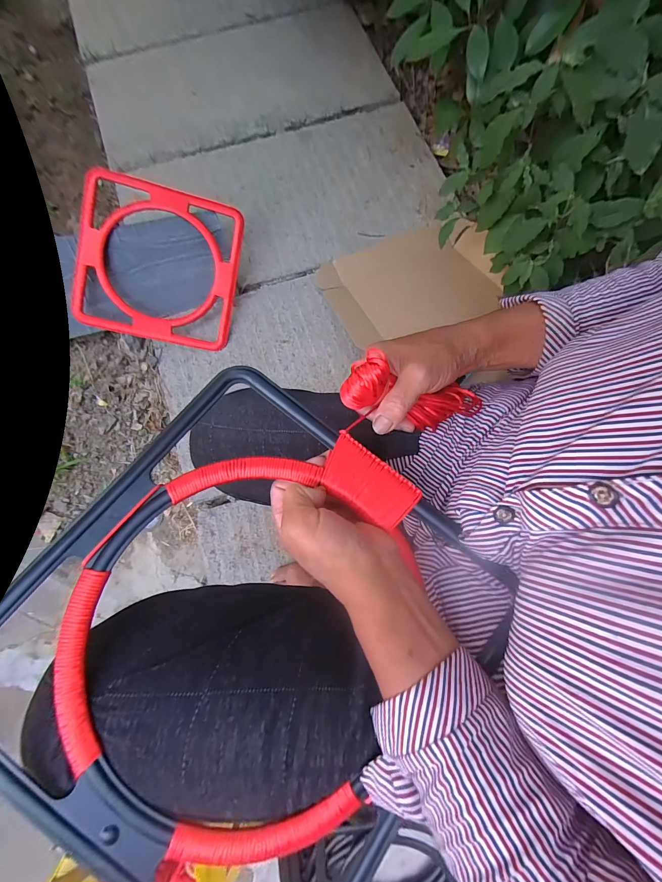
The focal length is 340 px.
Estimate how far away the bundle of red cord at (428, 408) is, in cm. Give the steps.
Edges: (353, 364), (469, 415)
True size: about 11.7 cm
Size in the image = sqrt((469 - 353)^2 + (415 - 364)^2) = 127 px
Depth = focal length * true size / size in the image = 340 * 11.7 / 127 = 31.3 cm
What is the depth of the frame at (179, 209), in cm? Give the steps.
Edges: (76, 243), (238, 275)
True size: about 37.6 cm
Size in the image = sqrt((238 - 76)^2 + (275 - 243)^2) = 165 px
Depth = focal length * true size / size in the image = 340 * 37.6 / 165 = 77.5 cm
